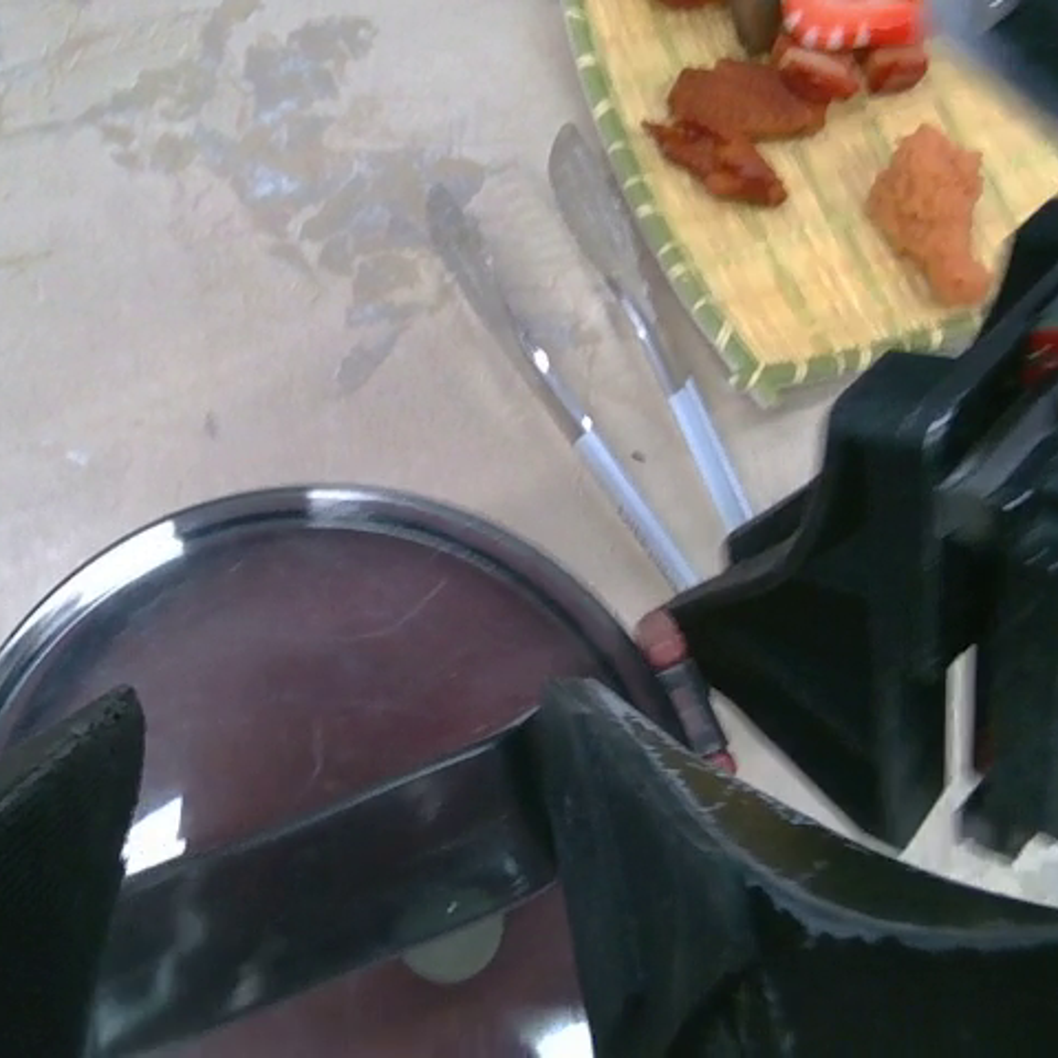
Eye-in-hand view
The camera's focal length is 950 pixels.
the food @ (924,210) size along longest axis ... 6.7 cm.
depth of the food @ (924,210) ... 36.3 cm.
